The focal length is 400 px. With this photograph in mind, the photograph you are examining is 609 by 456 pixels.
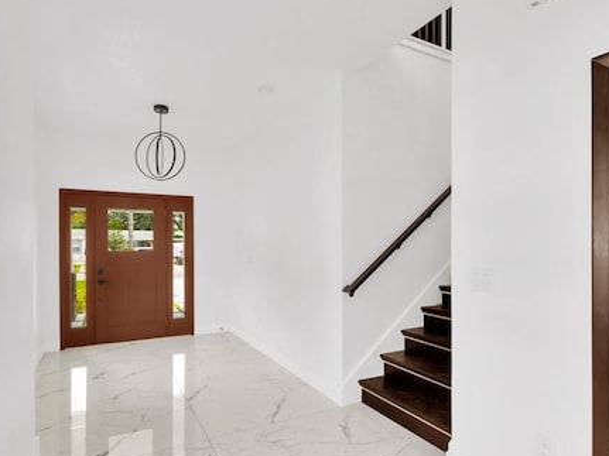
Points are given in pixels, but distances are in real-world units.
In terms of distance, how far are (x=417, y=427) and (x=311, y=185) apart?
207 centimetres

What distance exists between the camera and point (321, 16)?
7.99 feet

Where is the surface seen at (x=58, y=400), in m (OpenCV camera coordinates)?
(-1.96, 1.37, 3.02)

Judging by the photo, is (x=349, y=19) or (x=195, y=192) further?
(x=195, y=192)

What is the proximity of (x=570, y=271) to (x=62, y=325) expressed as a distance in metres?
4.86

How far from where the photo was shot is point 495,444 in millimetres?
1951

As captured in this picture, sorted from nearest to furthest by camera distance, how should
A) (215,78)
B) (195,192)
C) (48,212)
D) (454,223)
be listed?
(454,223), (215,78), (48,212), (195,192)

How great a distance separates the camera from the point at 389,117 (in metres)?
3.42

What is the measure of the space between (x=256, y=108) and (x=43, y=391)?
3.18 m

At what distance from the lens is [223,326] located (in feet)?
17.8

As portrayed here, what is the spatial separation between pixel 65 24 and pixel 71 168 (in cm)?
258

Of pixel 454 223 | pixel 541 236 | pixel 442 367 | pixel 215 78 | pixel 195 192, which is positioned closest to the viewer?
pixel 541 236

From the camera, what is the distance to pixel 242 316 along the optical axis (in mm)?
5061

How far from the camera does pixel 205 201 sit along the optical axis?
5.35 metres

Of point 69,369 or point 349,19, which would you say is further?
point 69,369

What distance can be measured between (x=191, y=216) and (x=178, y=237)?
0.33 m

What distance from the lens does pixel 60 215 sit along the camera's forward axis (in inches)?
178

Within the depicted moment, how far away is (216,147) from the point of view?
5.42 metres

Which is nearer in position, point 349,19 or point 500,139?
point 500,139

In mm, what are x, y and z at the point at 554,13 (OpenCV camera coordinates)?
(1027, -885, 1783)

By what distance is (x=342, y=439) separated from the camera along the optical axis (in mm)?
2544

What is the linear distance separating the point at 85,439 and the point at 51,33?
258 cm

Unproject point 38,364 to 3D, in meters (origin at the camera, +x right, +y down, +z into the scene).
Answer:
(-2.71, 1.40, 3.87)
